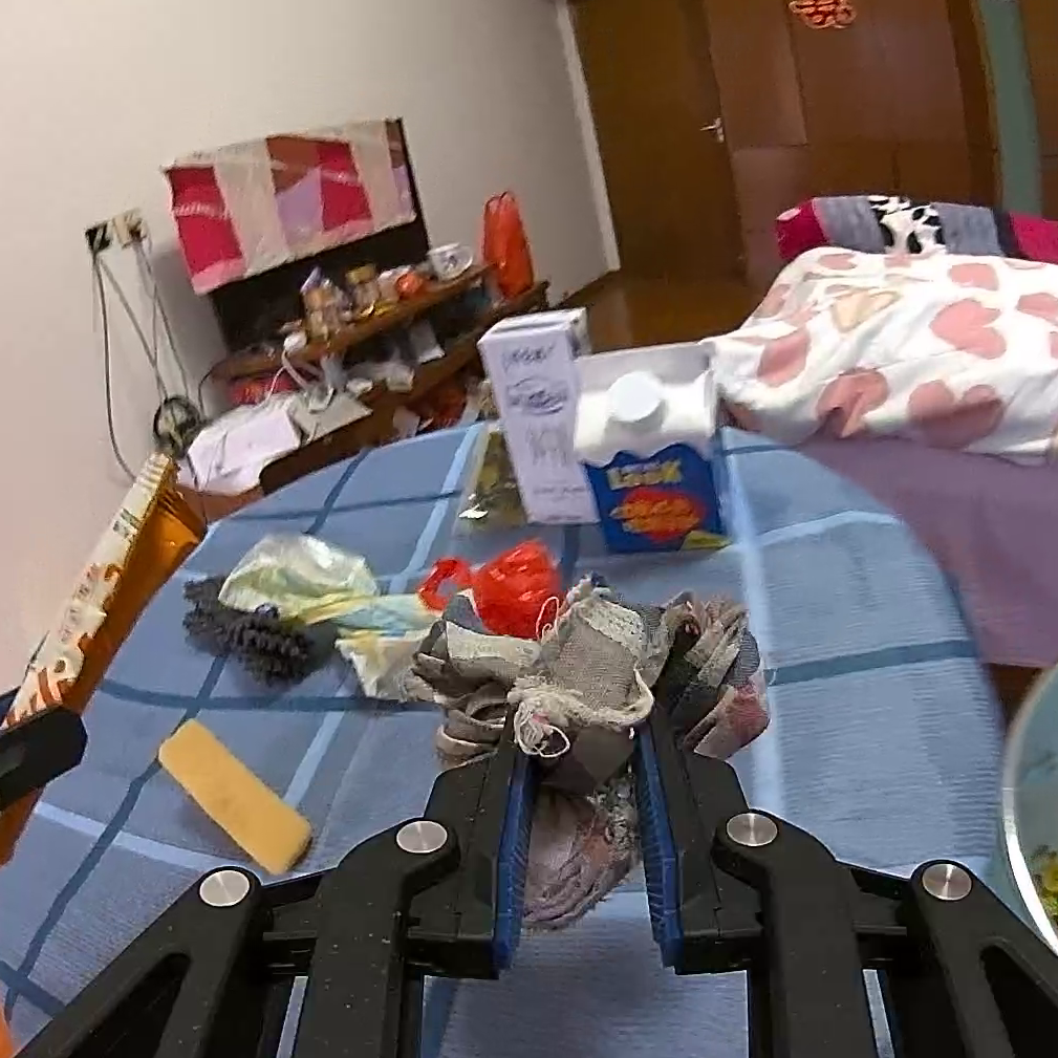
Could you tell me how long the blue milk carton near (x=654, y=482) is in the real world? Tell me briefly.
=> It's 11.2 cm long.
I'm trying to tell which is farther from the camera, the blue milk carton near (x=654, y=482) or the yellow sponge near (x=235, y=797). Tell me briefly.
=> The blue milk carton, it's more distant.
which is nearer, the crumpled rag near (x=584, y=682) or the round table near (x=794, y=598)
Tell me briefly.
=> The crumpled rag.
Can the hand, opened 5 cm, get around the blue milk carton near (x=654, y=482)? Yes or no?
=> no
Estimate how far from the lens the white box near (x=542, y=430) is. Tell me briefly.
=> Approximately 38.1 cm.
